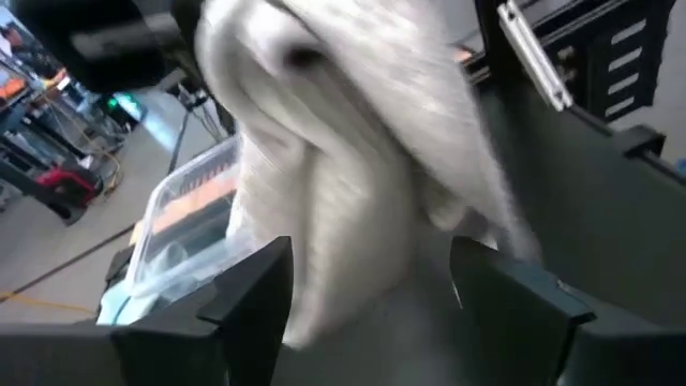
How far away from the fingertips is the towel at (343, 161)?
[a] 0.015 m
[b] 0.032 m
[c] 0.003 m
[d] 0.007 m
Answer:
b
